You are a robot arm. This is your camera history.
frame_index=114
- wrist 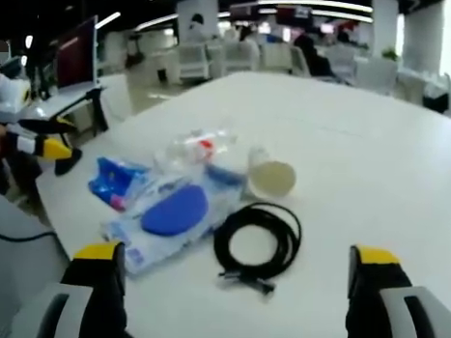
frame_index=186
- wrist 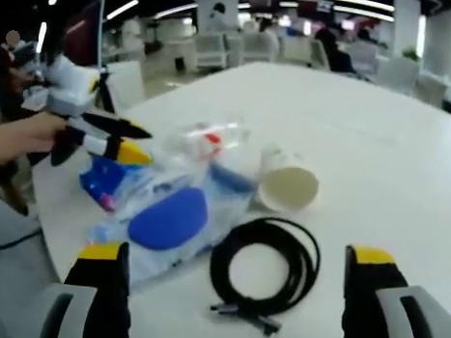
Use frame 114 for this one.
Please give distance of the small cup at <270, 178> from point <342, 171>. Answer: roughly 16.8 centimeters
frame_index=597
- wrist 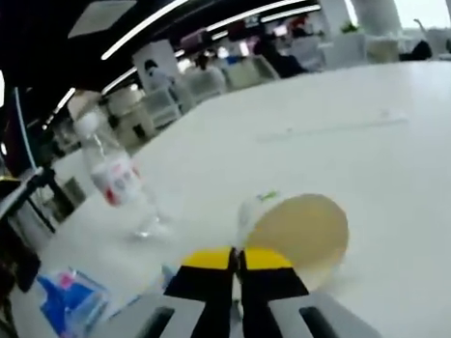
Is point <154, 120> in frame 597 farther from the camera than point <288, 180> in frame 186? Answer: yes
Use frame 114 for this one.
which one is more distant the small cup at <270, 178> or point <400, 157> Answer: point <400, 157>
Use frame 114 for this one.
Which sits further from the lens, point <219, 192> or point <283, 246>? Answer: point <219, 192>
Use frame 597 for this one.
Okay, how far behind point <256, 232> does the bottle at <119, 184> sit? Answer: roughly 11.6 centimeters
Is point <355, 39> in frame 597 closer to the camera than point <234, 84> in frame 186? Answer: no
